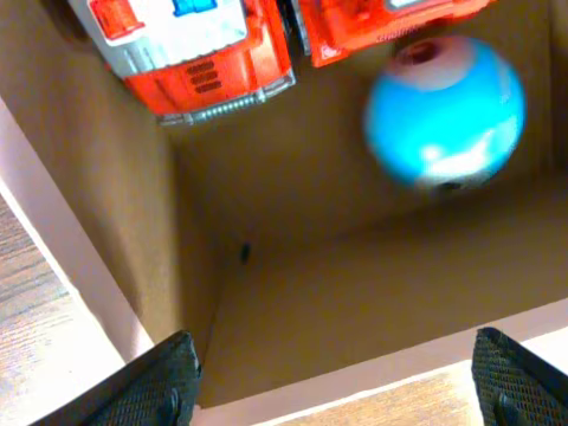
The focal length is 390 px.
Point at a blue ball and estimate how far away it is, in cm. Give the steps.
Position in the image: (445, 114)
Edge pixels: (366, 113), (523, 113)
Span in the image = 523 - 366 = 157 px
True span ~ 6.1 cm
Depth = focal length * true span / span in the image = 390 * 6.1 / 157 = 15.2 cm
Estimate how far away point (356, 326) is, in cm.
13.6
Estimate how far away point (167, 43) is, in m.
0.099
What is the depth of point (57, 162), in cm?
9.0
